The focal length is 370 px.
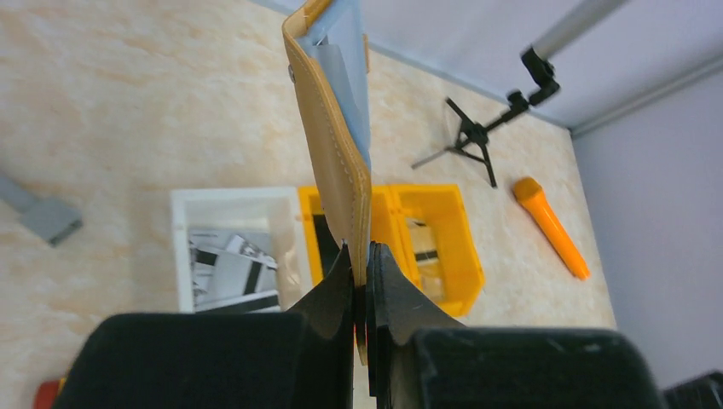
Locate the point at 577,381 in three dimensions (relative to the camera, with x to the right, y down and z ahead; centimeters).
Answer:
(2.0, 1.7, 3.4)

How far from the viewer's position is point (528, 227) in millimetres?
701

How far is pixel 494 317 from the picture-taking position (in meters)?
0.586

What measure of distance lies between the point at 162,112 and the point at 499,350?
18.68 inches

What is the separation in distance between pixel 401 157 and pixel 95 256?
0.416 metres

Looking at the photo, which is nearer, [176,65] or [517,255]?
[176,65]

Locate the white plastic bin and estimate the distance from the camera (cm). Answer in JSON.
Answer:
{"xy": [177, 246], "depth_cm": 31.6}

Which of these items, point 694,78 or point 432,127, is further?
point 694,78

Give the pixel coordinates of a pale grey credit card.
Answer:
(351, 93)

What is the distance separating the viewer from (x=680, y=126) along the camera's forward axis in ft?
2.484

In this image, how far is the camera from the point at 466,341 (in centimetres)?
3.6

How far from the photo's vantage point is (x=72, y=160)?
1.188 feet

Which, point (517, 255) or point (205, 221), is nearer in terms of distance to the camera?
point (205, 221)

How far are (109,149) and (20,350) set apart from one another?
7.73 inches

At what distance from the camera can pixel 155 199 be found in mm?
389

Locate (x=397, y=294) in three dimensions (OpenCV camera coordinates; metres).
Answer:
(0.008, 0.023, 0.093)

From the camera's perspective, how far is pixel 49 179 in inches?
13.69

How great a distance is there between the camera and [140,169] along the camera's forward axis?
1.284 feet

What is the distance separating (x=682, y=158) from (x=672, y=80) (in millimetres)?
169
